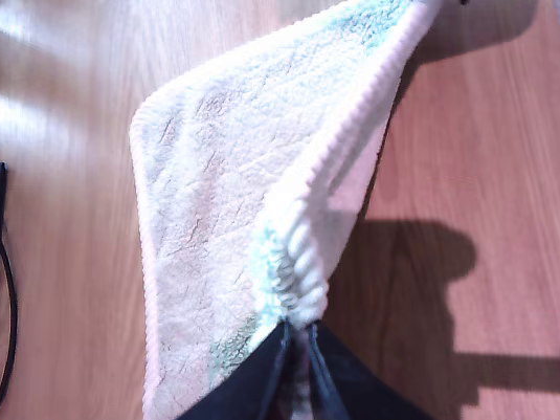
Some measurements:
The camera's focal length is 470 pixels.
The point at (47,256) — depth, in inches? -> 15.3 in
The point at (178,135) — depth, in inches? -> 13.9 in
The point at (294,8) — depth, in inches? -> 13.1 in
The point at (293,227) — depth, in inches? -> 5.1 in
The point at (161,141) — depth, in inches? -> 14.1 in
